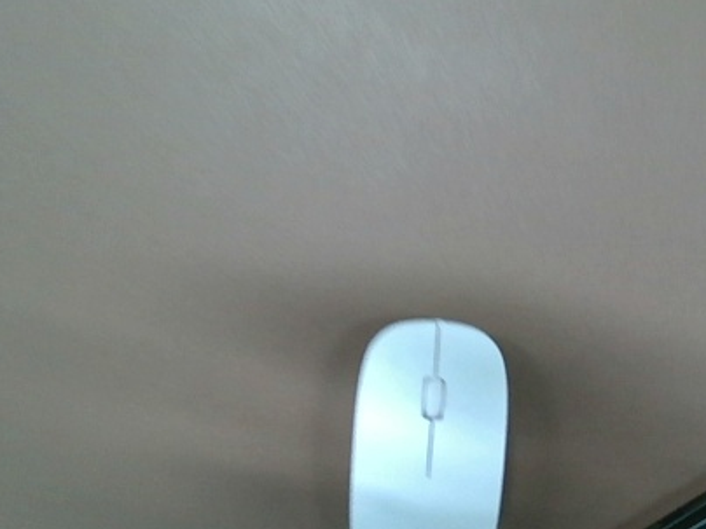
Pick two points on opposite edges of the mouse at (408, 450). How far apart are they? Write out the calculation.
Actual span ≈ 6.0 cm
Edge pixels: (351, 447), (506, 457)
Apparent span = sqrt((506 - 351)^2 + (457 - 447)^2) = 155 px
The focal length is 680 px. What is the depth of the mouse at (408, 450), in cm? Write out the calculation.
Depth = focal length * actual span / apparent span = 680 * 6.0 / 155 = 26.3 cm
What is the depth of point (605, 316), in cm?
27.3
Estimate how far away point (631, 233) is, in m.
0.266
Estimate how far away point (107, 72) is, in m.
0.244
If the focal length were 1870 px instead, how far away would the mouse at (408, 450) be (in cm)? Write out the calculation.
Depth = focal length * actual span / apparent span = 1870 * 6.0 / 155 = 72.4 cm
